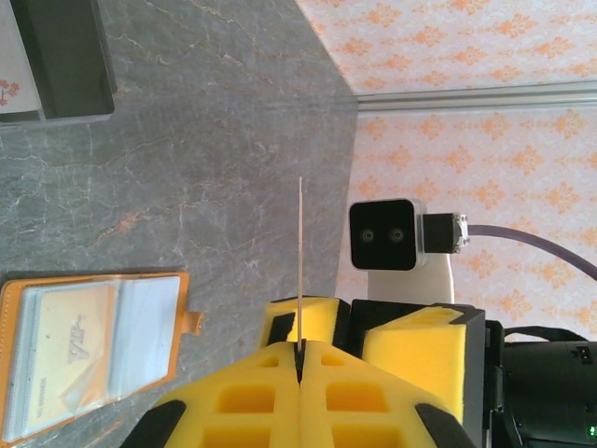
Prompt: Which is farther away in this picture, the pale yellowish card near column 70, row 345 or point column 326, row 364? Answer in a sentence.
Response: Measured from the camera, the farther of the pale yellowish card near column 70, row 345 and point column 326, row 364 is the pale yellowish card near column 70, row 345.

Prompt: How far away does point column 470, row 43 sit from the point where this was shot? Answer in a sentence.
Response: Relative to the camera, point column 470, row 43 sits at a depth of 61.0 cm.

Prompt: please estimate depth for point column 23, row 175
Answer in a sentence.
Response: Seen from the camera, point column 23, row 175 lies at a depth of 22.3 cm.

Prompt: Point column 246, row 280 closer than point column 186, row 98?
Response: No

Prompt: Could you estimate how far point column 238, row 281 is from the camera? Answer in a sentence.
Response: The distance between the lens and point column 238, row 281 is 45.0 cm.

